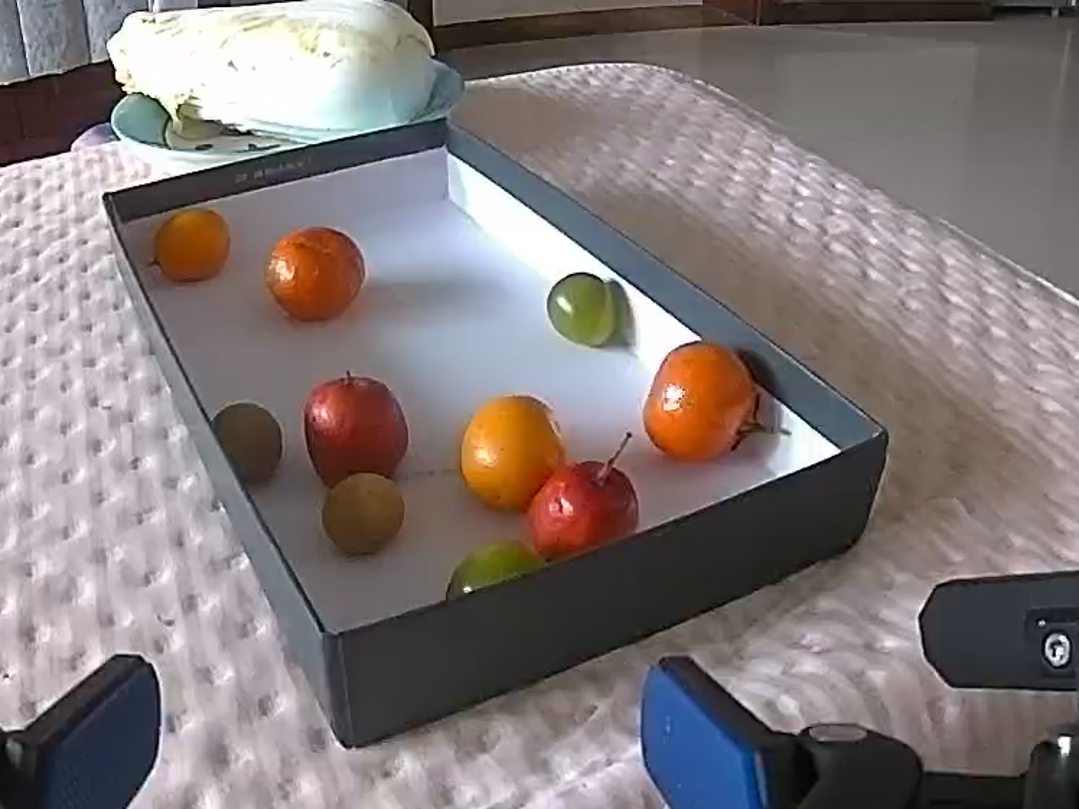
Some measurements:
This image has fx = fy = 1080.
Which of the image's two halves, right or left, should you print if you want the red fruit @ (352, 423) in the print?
left
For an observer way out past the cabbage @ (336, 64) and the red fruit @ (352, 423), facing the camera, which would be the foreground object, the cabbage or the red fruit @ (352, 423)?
the cabbage
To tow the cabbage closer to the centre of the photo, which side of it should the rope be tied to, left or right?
right
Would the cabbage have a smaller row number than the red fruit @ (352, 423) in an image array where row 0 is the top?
yes
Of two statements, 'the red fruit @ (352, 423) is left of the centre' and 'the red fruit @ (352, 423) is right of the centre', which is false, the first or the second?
the second
